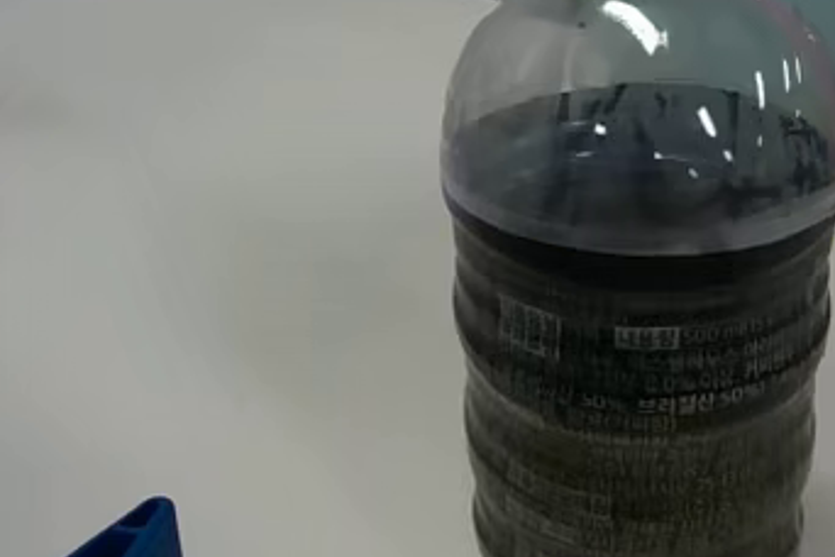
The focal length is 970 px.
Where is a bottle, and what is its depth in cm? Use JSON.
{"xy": [645, 191], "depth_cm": 13.5}
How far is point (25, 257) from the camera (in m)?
0.384
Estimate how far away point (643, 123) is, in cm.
13.6
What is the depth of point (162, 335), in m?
0.334
